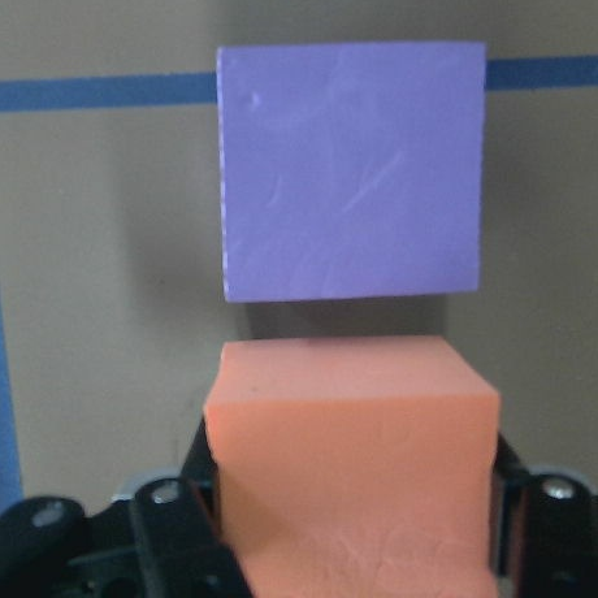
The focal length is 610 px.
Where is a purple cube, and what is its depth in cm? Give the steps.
Location: (351, 142)
Edges: (221, 175), (480, 167)
Size in the image = sqrt((480 - 221)^2 + (175 - 167)^2) = 259 px
Real size: about 6.0 cm
Depth = focal length * real size / size in the image = 610 * 6.0 / 259 = 14.1 cm
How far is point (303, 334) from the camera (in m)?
0.209
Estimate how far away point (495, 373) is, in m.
0.214
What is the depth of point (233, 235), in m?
0.143
